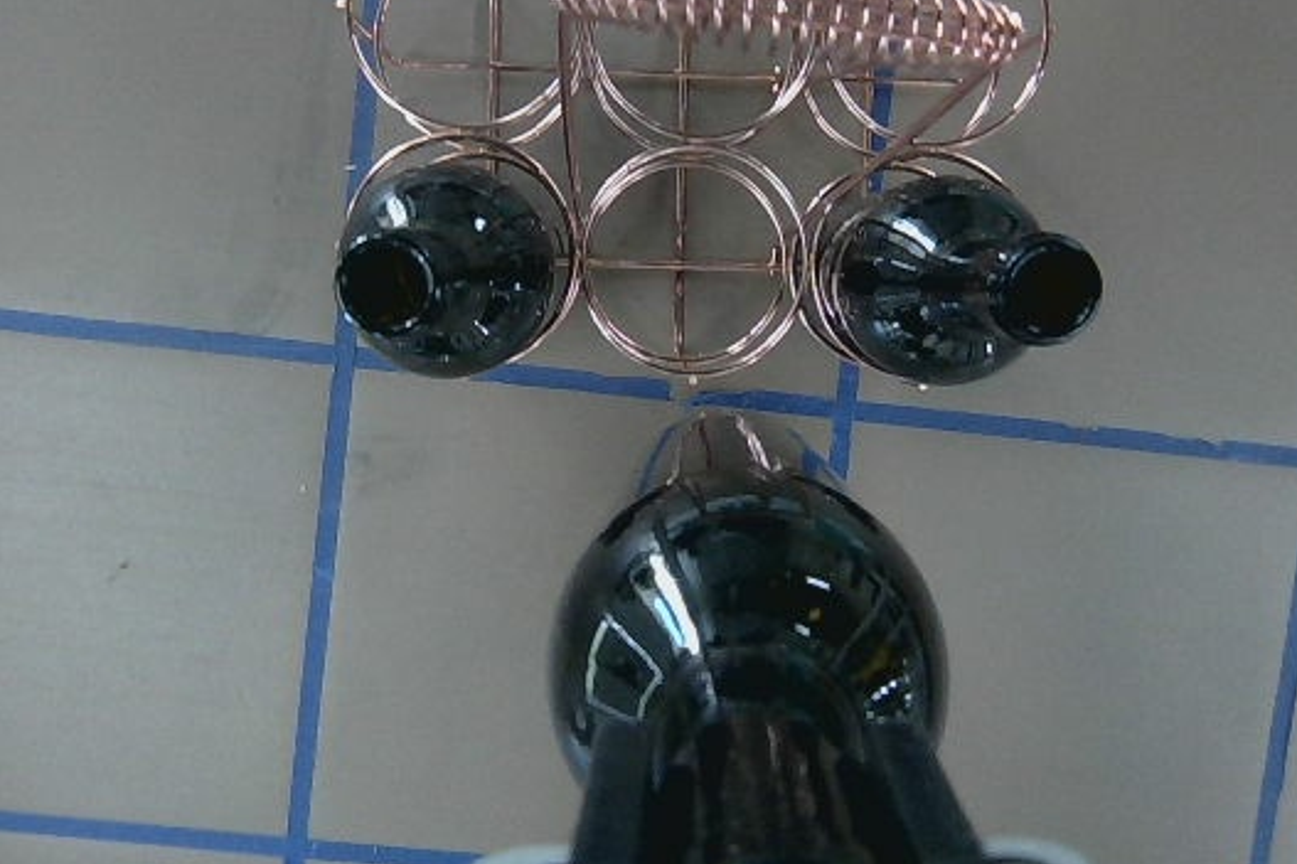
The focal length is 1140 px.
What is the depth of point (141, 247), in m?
0.524
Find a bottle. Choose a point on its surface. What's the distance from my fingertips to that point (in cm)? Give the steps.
Where the fingertips would meet: at (758, 792), depth: about 16.0 cm
Bottle: at (446, 279), depth: about 28.5 cm
Forward = object depth - fingertip depth = 28.5 - 16.0 = 12.5 cm
Right of the fingertips: about -7.0 cm
Down from the fingertips: about -8.1 cm
Straight-line distance = sqrt(forward^2 + right^2 + down^2) = sqrt(12.5^2 + (-7.0)^2 + (-8.1)^2) = 16.5 cm
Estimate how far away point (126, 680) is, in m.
0.539
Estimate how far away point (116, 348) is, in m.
0.527
